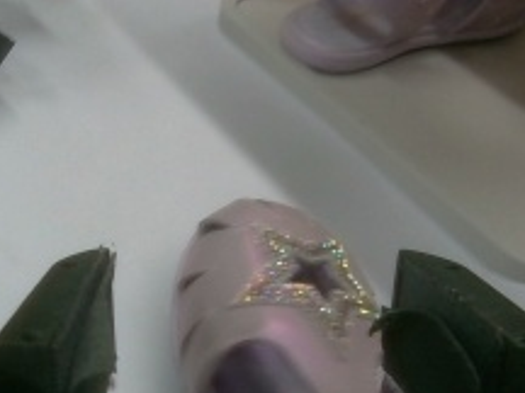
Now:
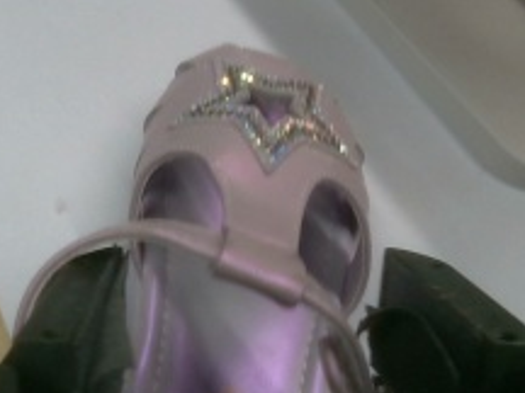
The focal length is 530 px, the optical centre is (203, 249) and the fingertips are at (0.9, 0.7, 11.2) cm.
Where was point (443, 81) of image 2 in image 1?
[437, 191]
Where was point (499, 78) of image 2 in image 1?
[490, 177]
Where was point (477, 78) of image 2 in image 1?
[469, 181]
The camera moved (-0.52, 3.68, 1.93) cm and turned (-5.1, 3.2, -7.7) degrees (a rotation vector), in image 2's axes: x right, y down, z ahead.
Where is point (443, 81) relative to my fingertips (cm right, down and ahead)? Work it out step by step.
Match in image 1: (437, 191)
Lens distortion: small
Corrected for the turn = (437, 191) rotated by (5.1, -3.2, 7.7) degrees = (414, 174)
Shift in y = 174 − 81 = 93 px
Pixels from centre = 174 − 249 = -75 px
Depth = (focal length × move down − pixels from centre × move ahead) / shift = (530 × 3.68 − (-75) × 1.93) / 93 = (1950.4 − (-144.75)) / 93 = 2095.15 / 93 = 22.5 cm
Right of the camera = (x − centre x) × depth / focal length = (443 − 203) × 22.5 / 530 = 10.2 cm
Down from the camera = (y − centre y) × depth / focal length = (81 − 249) × 22.5 / 530 = -7.1 cm
From the fingertips = (right, down, depth) − fingertips = (10.2, -7.1, 22.5) − (0.9, 0.7, 11.2) = (9.3, -7.8, 11.3) cm
Between the fingers? no
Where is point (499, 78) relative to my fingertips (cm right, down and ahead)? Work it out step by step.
Match in image 1: (490, 177)
Lens distortion: small
Corrected for the turn = (490, 177) rotated by (5.1, -3.2, 7.7) degrees = (466, 168)
Shift in y = 168 − 78 = 90 px
Pixels from centre = 168 − 249 = -81 px
Depth = (focal length × move down − pixels from centre × move ahead) / shift = (530 × 3.68 − (-81) × 1.93) / 90 = (1950.4 − (-156.33)) / 90 = 2106.73 / 90 = 23.4 cm
Right of the camera = (x − centre x) × depth / focal length = (499 − 203) × 23.4 / 530 = 13.1 cm
Down from the camera = (y − centre y) × depth / focal length = (78 − 249) × 23.4 / 530 = -7.5 cm
From the fingertips = (right, down, depth) − fingertips = (13.1, -7.5, 23.4) − (0.9, 0.7, 11.2) = (12.2, -8.2, 12.2) cm
Between the fingers? no
